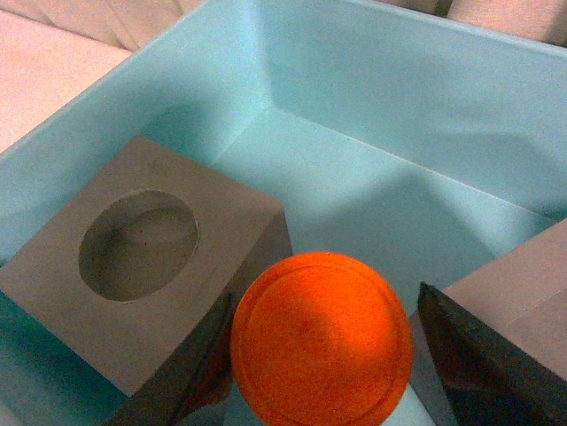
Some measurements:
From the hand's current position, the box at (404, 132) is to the right.
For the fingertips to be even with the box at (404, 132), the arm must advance 0.170 meters.
